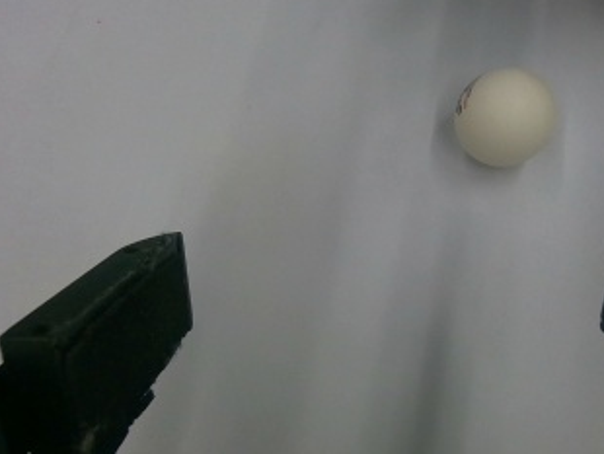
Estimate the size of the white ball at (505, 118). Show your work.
True size ≈ 3.8 cm
Edges: (471, 84), (538, 151)
Apparent size = √((538 − 471)² + (151 − 84)²) = 95 px
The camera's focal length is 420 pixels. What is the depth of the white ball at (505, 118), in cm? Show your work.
Depth = focal length × true size / apparent size = 420 × 3.8 / 95 = 16.8 cm
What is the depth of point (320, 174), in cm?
20.5
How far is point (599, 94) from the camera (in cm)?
19.8
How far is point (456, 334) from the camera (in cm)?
17.1
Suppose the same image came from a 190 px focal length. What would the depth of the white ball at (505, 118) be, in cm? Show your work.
Depth = focal length × true size / apparent size = 190 × 3.8 / 95 = 7.6 cm
